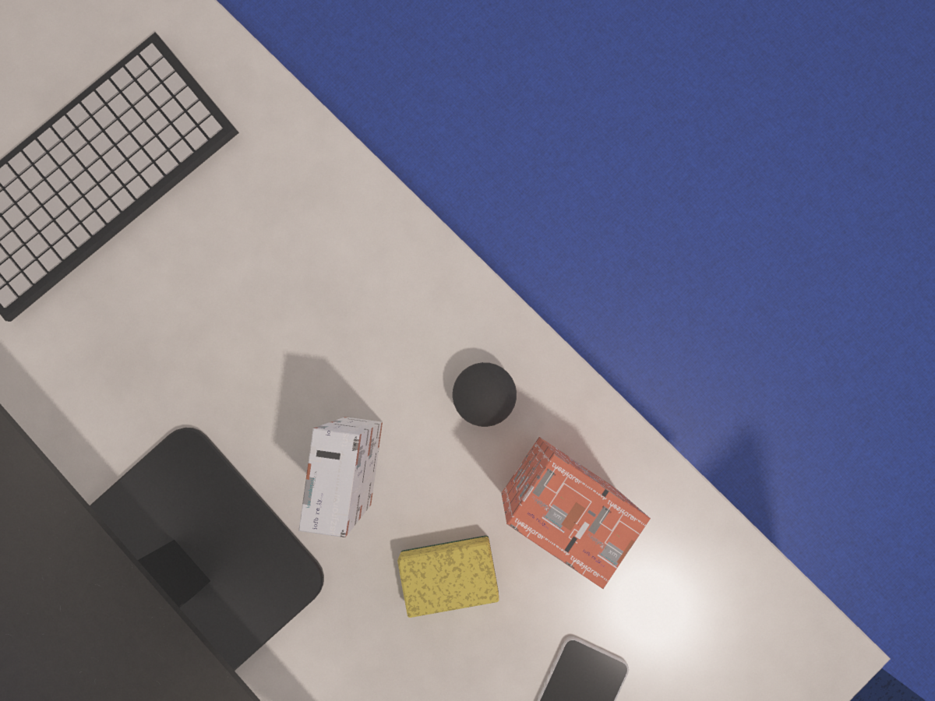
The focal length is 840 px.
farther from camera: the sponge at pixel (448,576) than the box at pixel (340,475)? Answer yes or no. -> yes
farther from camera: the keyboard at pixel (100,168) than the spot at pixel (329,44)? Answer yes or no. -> no
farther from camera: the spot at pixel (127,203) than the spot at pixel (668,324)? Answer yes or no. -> no
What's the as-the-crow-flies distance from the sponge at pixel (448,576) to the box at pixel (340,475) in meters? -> 0.191 m
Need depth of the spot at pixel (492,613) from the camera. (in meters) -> 0.845 m
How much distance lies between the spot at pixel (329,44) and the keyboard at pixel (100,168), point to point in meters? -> 0.805 m
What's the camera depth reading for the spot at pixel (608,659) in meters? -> 0.834 m
